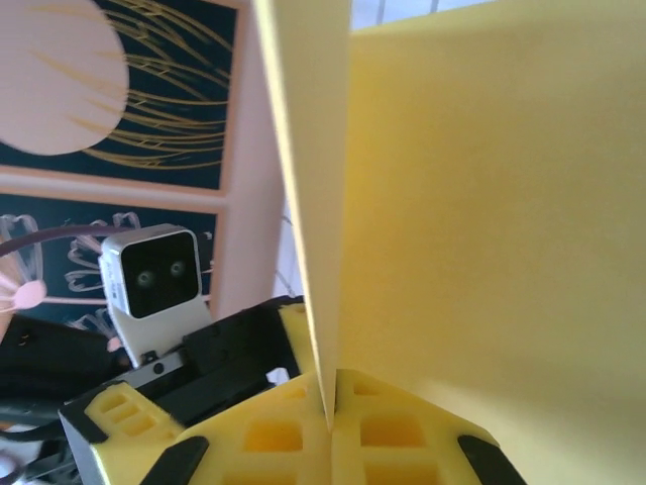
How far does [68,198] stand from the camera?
65.5 centimetres

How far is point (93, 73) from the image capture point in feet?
2.063

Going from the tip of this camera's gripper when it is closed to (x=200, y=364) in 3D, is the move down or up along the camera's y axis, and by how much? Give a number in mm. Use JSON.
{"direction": "down", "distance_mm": 31}

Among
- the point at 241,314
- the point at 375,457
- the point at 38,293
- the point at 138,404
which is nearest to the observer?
the point at 375,457

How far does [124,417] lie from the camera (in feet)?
0.500

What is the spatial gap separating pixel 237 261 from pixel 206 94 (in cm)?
29.8

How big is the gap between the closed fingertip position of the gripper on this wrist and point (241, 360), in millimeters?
158

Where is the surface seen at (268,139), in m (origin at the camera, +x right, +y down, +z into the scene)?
(-0.096, -0.191, 0.715)

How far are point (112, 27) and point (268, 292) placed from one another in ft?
1.683

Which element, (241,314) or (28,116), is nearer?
(241,314)

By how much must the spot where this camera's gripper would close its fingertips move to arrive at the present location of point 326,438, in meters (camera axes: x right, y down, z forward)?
(-0.001, -0.004, -0.030)

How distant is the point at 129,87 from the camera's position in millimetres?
647

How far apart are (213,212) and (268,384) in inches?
20.44

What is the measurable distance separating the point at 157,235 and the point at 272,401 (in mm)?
158

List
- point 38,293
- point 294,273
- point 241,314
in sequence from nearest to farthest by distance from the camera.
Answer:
point 241,314
point 294,273
point 38,293

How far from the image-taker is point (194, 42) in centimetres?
65.8

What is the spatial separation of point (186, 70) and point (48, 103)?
0.219 m

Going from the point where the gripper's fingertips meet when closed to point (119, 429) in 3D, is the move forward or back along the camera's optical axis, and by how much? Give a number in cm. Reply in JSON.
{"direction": "forward", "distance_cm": 5.1}

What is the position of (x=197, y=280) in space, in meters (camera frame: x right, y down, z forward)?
(-0.072, 0.019, 0.228)

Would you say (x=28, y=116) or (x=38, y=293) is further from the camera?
(x=38, y=293)

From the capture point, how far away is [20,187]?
2.075 ft

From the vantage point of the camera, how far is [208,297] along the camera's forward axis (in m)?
0.753

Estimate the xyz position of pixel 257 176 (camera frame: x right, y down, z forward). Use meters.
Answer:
(-0.117, -0.128, 0.724)

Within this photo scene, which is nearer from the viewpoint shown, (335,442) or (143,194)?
(335,442)

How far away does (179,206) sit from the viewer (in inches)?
27.76

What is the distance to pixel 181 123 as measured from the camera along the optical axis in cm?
67.9

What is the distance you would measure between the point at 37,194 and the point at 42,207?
0.022 meters
